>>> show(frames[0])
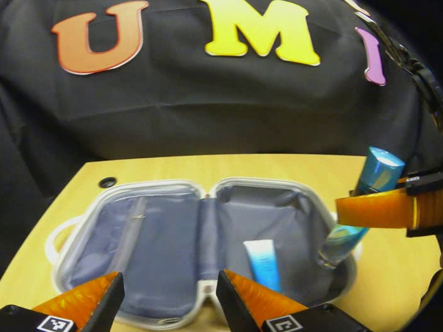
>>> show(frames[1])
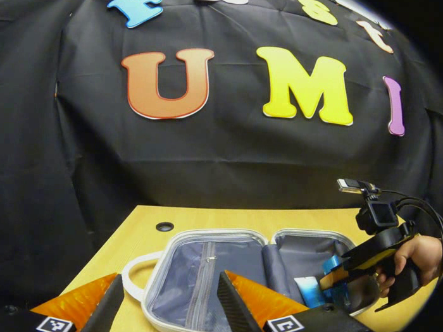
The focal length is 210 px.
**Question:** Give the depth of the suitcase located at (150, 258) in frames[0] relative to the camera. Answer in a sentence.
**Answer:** The depth is 23.3 cm.

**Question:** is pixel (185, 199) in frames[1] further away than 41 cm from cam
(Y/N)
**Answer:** Y

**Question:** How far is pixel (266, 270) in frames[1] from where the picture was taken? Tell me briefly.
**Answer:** About 30.1 cm from the camera.

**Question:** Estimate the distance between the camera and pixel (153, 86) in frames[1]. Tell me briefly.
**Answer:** Roughly 57.0 cm from the viewpoint.

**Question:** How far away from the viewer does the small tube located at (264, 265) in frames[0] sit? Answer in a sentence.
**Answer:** I'd estimate 27.0 cm.

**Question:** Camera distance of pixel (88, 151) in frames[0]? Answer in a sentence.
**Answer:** That's 54.1 cm.

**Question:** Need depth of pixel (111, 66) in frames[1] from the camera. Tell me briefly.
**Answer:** 53.7 cm, roughly.

